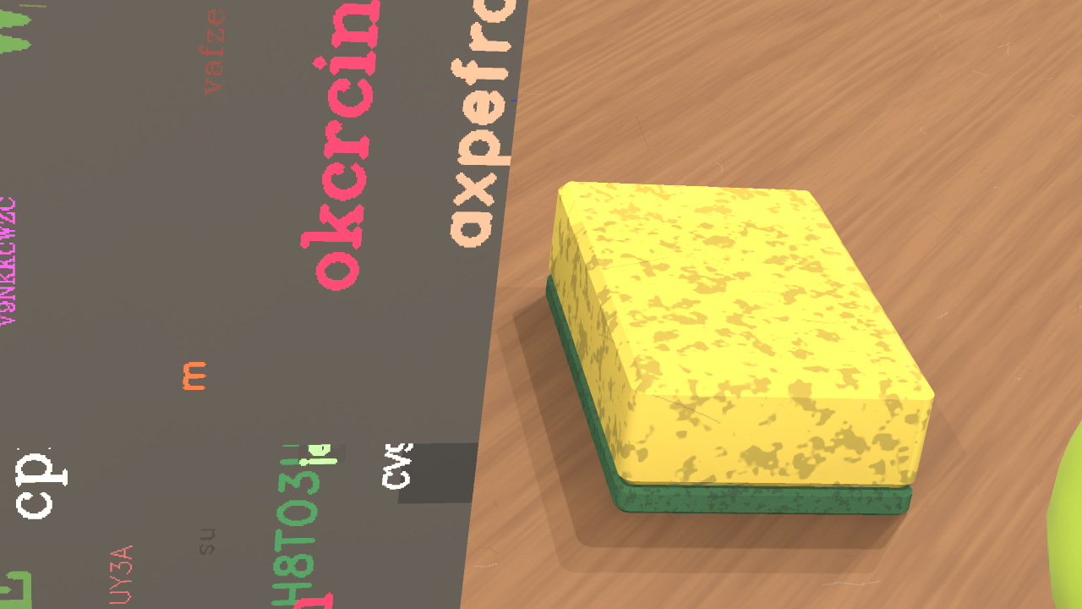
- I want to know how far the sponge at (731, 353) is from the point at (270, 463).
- around 17.9 cm
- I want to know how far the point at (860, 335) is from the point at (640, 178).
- around 14.4 cm
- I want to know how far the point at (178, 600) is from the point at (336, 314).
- around 4.4 cm
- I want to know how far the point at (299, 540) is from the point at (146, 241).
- around 4.5 cm
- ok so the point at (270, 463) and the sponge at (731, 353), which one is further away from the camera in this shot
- the sponge at (731, 353)
